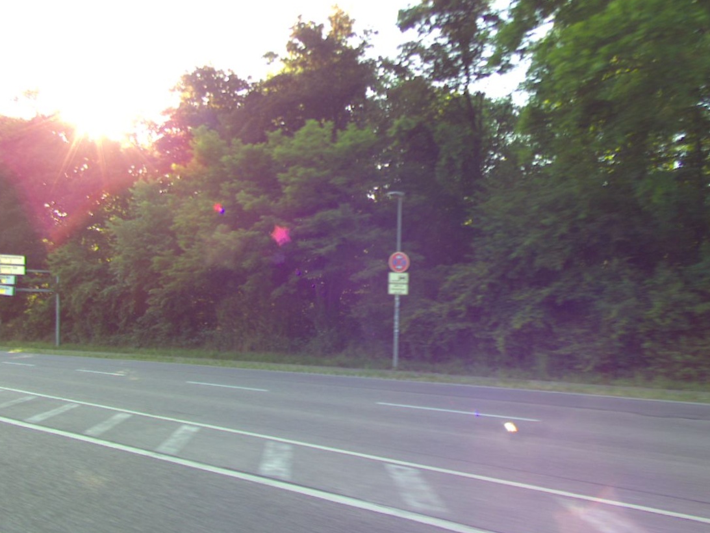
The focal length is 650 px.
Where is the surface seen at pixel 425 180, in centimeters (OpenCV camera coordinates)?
(264, -315, 2477)

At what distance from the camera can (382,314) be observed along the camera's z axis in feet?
73.8

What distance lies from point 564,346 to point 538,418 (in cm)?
881

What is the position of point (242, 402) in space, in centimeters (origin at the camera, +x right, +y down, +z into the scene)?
(-206, 242, 1174)

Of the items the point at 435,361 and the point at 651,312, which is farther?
the point at 435,361

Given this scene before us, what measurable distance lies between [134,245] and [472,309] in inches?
704

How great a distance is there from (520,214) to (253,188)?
9619mm

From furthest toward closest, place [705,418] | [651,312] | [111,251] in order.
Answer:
[111,251] → [651,312] → [705,418]

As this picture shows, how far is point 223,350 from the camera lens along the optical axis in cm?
2785

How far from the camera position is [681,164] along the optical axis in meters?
21.6

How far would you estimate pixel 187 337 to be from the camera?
3060cm

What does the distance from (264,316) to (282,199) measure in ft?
18.9

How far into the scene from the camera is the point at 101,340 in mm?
35600

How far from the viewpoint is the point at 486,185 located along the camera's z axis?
20152 millimetres

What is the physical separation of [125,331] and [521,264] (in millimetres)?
22552

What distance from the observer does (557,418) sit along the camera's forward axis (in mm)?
9313

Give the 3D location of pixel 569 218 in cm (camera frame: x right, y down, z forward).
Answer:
(590, -125, 1803)

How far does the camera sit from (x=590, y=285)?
1714 cm

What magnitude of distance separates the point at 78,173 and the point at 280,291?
2353cm

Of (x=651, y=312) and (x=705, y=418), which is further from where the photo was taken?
(x=651, y=312)

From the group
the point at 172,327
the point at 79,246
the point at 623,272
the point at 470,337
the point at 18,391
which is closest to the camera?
the point at 18,391

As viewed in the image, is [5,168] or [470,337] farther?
[5,168]

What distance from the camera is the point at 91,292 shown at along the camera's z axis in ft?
110
